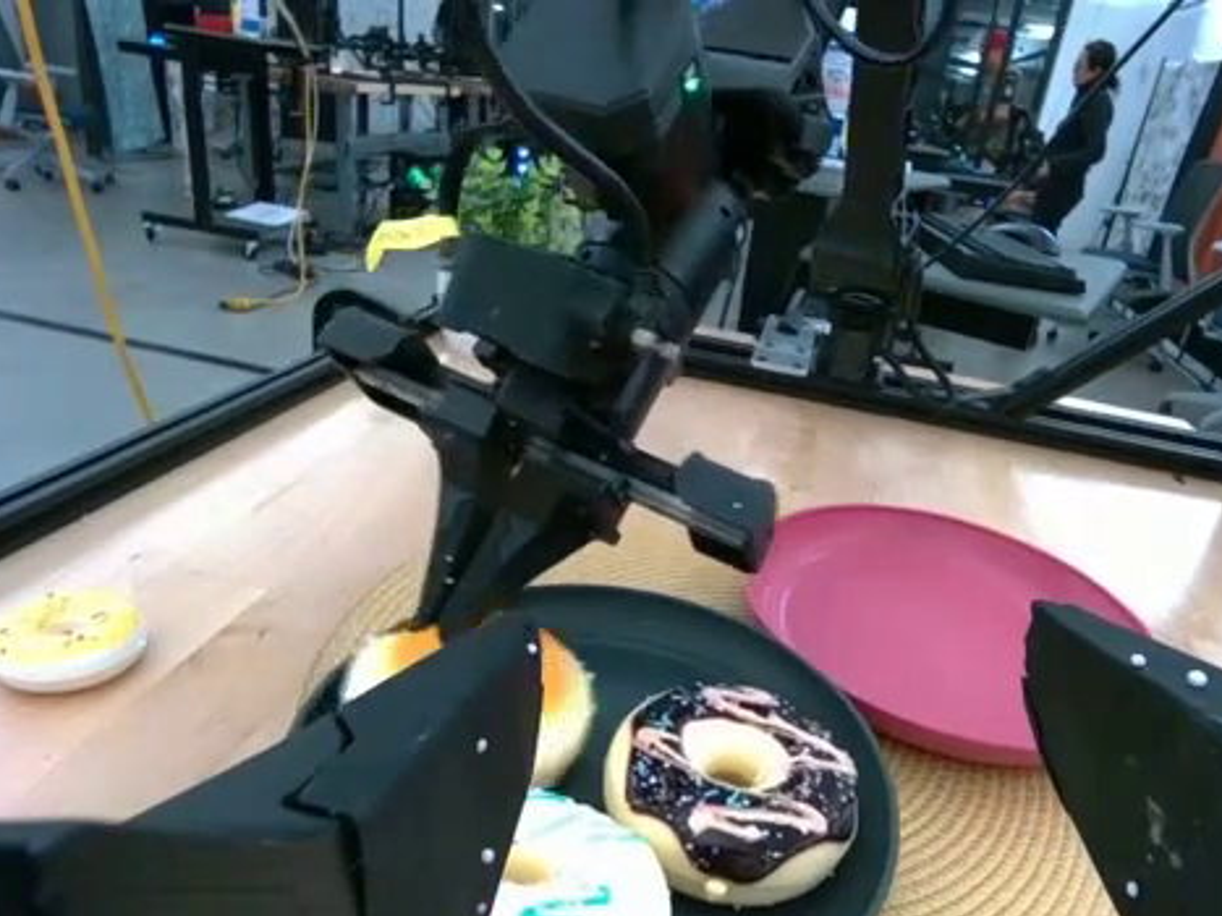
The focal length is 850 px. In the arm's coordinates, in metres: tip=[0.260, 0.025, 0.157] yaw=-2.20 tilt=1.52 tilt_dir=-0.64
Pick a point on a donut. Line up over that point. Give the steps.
Donut: pixel (728, 773)
Where the gripper would land: below the picture
Error right in the picture ≈ 0.020 m
Error up in the picture ≈ 0.125 m
Picture right, in the arm's axes = (cos(yaw), sin(yaw)) = (cos(-2.20), sin(-2.20)) = (-0.589, -0.808)
Picture up, in the arm's axes = (-sin(yaw), cos(yaw)) = (0.808, -0.589)
Move = error right × picture right + error up × picture up = 0.020 × (-0.589, -0.808) + 0.125 × (0.808, -0.589) = (0.089, -0.090) m
New position = tip + move = (0.260, 0.025) + (0.089, -0.090) = (0.349, -0.065) m
Distance to move = √(0.089² + (-0.090)²) = 0.127 m
Lined up already (within 0.02 m)? 0.127 ≥ 0.02, so no
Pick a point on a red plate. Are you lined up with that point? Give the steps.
Red plate: pixel (896, 590)
Where the gripper would land: below the picture
Error right in the picture ≈ 0.117 m
Error up in the picture ≈ 0.294 m
Picture right, in the arm's axes = (cos(yaw), sin(yaw)) = (cos(-2.20), sin(-2.20)) = (-0.589, -0.808)
Picture up, in the arm's axes = (-sin(yaw), cos(yaw)) = (0.808, -0.589)
Move = error right × picture right + error up × picture up = 0.117 × (-0.589, -0.808) + 0.294 × (0.808, -0.589) = (0.169, -0.268) m
New position = tip + move = (0.260, 0.025) + (0.169, -0.268) = (0.429, -0.243) m
Distance to move = √(0.169² + (-0.268)²) = 0.317 m
Lined up (within 0.02 m)? 0.317 ≥ 0.02, so no
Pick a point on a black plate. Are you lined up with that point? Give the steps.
Black plate: pixel (652, 642)
Where the gripper would land: below the picture
Error right in the picture ≈ -0.008 m
Error up in the picture ≈ 0.210 m
Picture right, in the arm's axes = (cos(yaw), sin(yaw)) = (cos(-2.20), sin(-2.20)) = (-0.589, -0.808)
Picture up, in the arm's axes = (-sin(yaw), cos(yaw)) = (0.808, -0.589)
Move = error right × picture right + error up × picture up = -0.008 × (-0.589, -0.808) + 0.210 × (0.808, -0.589) = (0.174, -0.117) m
New position = tip + move = (0.260, 0.025) + (0.174, -0.117) = (0.434, -0.092) m
Distance to move = √(0.174² + (-0.117)²) = 0.210 m
Lined up (within 0.02 m)? 0.210 ≥ 0.02, so no
